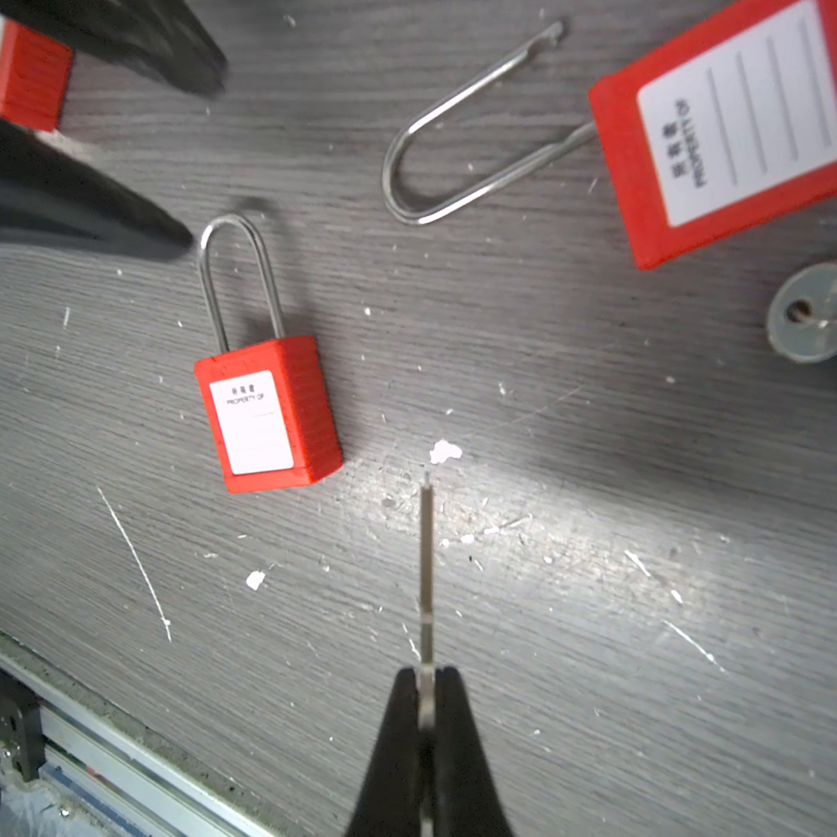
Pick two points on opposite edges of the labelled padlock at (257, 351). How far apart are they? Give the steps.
Actual size ≈ 4.1 cm
Endpoints: (195, 366), (313, 338)
Size in the image = √((313 − 195)² + (366 − 338)²) = 121 px
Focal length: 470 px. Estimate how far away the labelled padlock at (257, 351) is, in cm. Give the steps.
Depth = focal length × actual size ÷ size in the image = 470 × 4.1 ÷ 121 = 15.9 cm
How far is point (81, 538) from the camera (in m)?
0.243
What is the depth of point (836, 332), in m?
0.102
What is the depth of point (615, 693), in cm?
14.8
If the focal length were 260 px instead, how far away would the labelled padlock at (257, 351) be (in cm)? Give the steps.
Depth = focal length × actual size ÷ size in the image = 260 × 4.1 ÷ 121 = 8.8 cm
